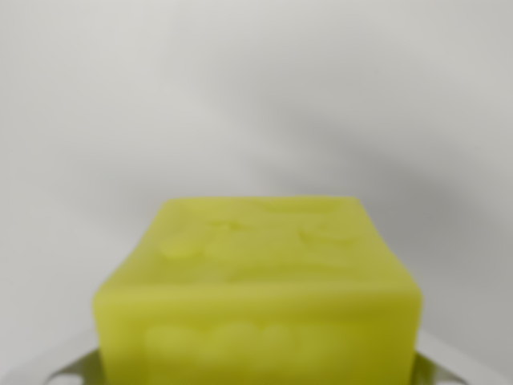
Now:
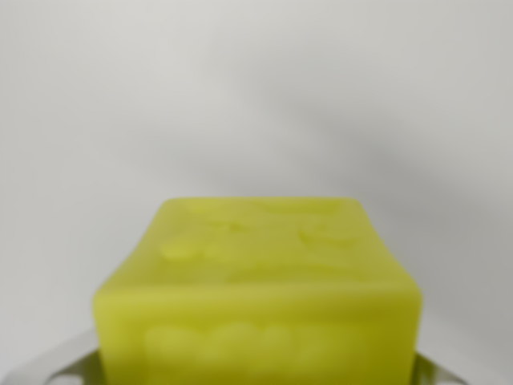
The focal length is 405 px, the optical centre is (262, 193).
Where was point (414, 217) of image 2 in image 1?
[493, 294]
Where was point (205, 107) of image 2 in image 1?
[169, 128]
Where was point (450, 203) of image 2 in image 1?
out of view
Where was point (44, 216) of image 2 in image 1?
out of view
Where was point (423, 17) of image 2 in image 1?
out of view
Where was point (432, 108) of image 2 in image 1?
out of view
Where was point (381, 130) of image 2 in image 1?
[449, 163]
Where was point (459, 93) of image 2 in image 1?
out of view
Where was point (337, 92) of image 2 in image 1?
[381, 104]
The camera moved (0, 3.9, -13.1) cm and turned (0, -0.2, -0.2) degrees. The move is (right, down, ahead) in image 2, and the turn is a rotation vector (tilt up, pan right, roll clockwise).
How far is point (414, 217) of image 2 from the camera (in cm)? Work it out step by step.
In image 1: (493, 294)
Lens distortion: small
Corrected for the turn = (493, 294) rotated by (0, 0.2, 0.2) degrees = (495, 295)
Shift in x = 495 - 414 = 81 px
Pixels from centre = 495 - 262 = 233 px
Depth = (focal length × move right - pixels from centre × move ahead) / shift = (405 × 0 - 233 × (-13.1)) / 81 = (0 - (-3052.3)) / 81 = 3052.3 / 81 = 37.7 cm
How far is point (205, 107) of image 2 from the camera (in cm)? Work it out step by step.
In image 1: (169, 128)
Lens distortion: small
Corrected for the turn = (169, 128) rotated by (0, 0.2, 0.2) degrees = (171, 128)
Shift in x = 171 - 205 = -34 px
Pixels from centre = 171 - 262 = -91 px
Depth = (focal length × move right - pixels from centre × move ahead) / shift = (405 × 0 - (-91) × (-13.1)) / (-34) = (0 - 1192.1) / (-34) = -1192.1 / (-34) = 35.1 cm
